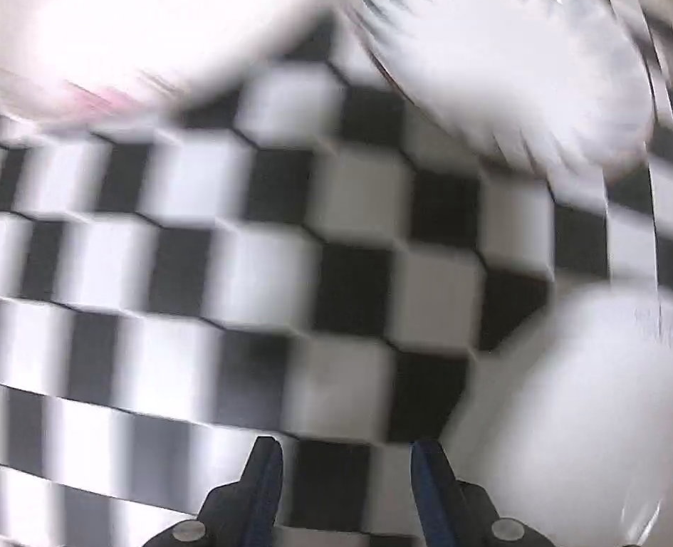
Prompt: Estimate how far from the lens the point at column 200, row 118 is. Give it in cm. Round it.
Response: approximately 21 centimetres

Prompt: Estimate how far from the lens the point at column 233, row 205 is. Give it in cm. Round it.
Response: approximately 20 centimetres

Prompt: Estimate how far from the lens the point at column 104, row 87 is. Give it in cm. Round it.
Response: approximately 21 centimetres

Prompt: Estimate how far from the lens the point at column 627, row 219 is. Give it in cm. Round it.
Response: approximately 21 centimetres

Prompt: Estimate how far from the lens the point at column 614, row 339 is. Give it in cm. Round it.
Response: approximately 20 centimetres

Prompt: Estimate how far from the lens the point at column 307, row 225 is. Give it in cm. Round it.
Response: approximately 20 centimetres

